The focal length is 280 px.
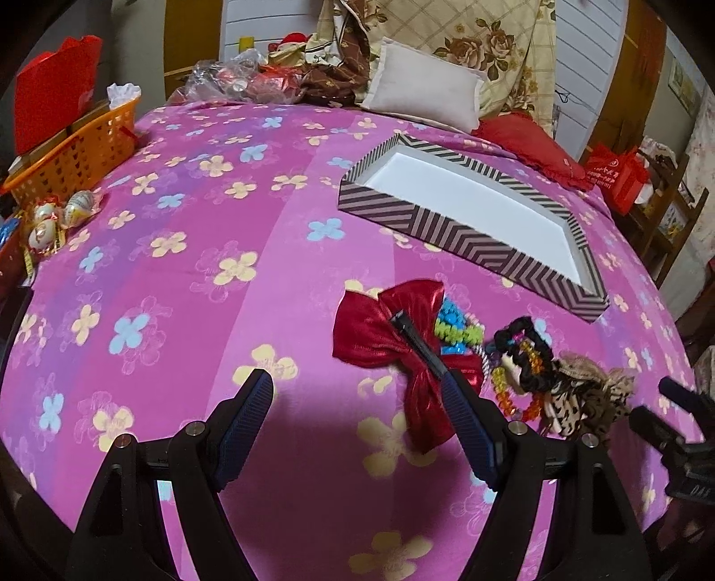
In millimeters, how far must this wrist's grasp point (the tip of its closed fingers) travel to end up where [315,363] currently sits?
50

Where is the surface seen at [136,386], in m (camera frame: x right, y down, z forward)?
(-0.151, 0.059, 0.135)

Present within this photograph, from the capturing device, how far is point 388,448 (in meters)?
0.144

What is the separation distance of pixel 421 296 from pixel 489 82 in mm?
1120

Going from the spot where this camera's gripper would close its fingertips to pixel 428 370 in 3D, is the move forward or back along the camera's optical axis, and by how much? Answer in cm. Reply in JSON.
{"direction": "forward", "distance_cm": 2.1}

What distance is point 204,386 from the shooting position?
5.83 inches

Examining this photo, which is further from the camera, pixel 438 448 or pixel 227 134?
pixel 227 134

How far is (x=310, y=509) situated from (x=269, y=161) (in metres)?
0.387

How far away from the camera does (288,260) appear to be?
22.4 cm

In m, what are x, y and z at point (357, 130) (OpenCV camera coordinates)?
(-0.002, -0.339, 0.476)

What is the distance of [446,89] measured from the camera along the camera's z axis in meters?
0.703

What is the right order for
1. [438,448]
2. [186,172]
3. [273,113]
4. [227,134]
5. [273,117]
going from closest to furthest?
[438,448]
[186,172]
[227,134]
[273,117]
[273,113]

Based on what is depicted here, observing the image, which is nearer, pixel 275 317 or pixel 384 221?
pixel 275 317

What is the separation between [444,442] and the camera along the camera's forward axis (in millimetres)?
149

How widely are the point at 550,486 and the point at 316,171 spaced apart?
41.4 cm

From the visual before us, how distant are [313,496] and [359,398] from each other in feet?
0.218

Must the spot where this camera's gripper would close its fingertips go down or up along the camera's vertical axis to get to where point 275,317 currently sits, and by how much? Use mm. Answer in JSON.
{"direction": "up", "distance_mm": 23}

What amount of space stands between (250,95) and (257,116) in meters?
0.294

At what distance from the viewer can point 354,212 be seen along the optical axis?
27.3 centimetres

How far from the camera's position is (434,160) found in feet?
1.292

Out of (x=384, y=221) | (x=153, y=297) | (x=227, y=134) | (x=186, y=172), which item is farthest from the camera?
(x=227, y=134)

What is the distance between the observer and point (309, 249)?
0.236 metres

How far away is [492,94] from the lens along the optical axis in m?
0.742

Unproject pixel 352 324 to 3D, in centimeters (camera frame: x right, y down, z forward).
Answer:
(-0.3, 1.5, 16.4)

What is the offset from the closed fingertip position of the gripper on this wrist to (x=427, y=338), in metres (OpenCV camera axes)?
(0.042, -0.012, 0.029)

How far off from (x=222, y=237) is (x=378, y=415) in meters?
0.205

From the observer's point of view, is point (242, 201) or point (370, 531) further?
point (242, 201)
